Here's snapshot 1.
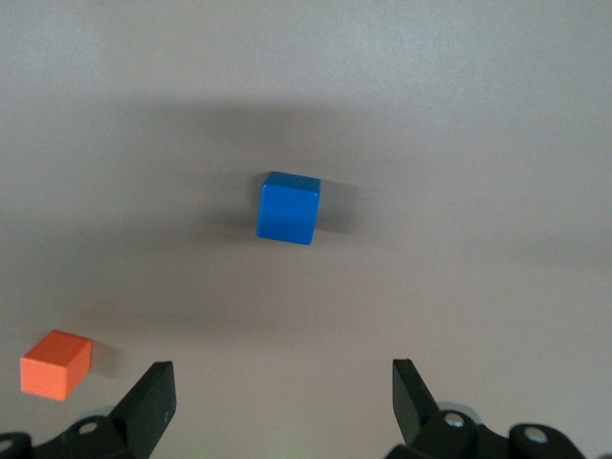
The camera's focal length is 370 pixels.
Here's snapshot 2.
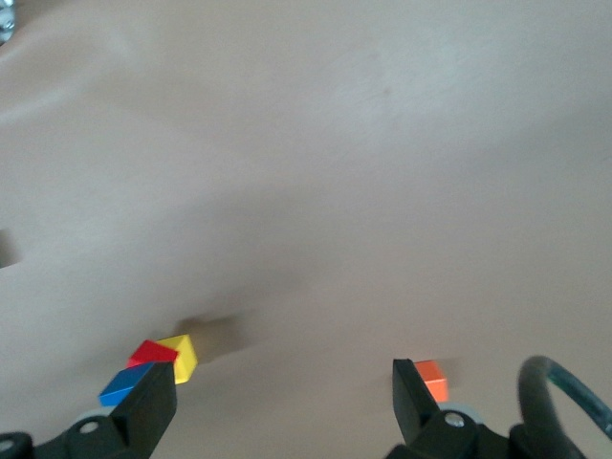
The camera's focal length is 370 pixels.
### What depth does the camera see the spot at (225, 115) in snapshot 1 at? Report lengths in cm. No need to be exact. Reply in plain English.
The spot at (225, 115) in snapshot 1 sits about 34 centimeters away.

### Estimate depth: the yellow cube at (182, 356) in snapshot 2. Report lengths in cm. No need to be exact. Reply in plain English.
It's about 52 centimeters away.

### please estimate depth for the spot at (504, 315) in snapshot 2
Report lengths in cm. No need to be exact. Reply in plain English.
It's about 55 centimeters away.

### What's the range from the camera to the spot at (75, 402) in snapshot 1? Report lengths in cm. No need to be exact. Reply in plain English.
Maybe 49 centimeters.

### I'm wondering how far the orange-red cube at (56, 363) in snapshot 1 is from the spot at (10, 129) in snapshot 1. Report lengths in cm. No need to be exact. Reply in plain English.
~25 centimeters

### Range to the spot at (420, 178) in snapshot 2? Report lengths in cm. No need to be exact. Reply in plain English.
Estimated at 50 centimeters.

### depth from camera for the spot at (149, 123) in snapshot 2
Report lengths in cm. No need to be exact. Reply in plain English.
Depth: 49 centimeters.

